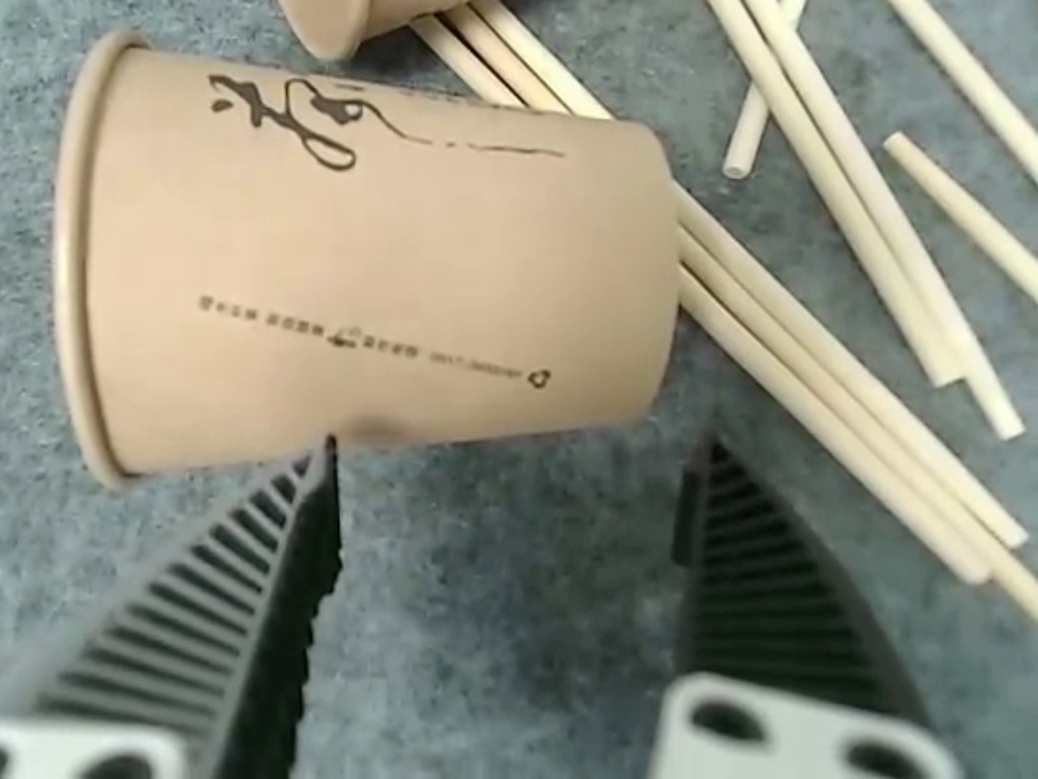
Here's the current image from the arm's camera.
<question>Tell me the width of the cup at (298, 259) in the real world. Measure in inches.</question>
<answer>2.2 inches.</answer>
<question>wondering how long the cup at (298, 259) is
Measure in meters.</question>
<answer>0.090 meters.</answer>
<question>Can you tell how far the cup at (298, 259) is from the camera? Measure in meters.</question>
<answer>0.120 meters.</answer>
